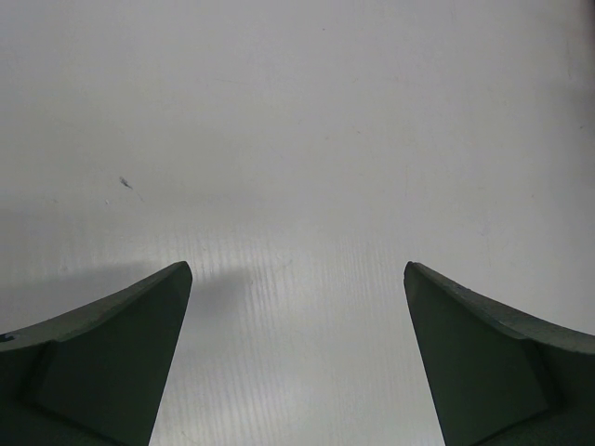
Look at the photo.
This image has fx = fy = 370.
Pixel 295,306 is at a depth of 22.5 cm.
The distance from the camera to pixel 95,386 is 8.2 cm.
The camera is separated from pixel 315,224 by 23.9 cm.
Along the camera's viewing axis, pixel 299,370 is 22.1 cm out.
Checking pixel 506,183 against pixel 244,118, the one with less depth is pixel 244,118.
